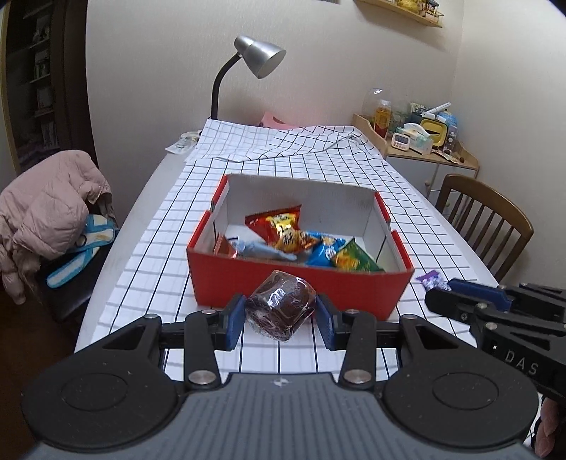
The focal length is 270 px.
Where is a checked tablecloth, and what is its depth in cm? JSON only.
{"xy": [149, 248], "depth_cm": 44.4}
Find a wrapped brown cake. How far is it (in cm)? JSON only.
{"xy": [281, 305], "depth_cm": 13.8}
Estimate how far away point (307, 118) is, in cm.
113.1
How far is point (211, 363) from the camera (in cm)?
6.7
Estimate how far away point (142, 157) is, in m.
1.103
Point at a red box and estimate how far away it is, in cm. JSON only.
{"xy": [353, 290], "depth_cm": 31.1}
